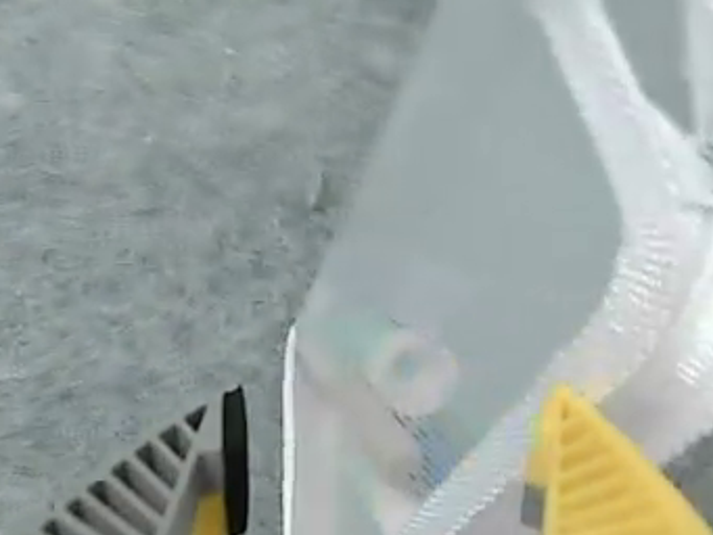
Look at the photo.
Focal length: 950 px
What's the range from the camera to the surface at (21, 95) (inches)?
Approximately 13.2 in.
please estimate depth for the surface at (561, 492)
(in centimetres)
Approximately 11.2 cm.
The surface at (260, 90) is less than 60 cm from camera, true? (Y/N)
Y.
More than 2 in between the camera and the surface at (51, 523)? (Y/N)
Y.
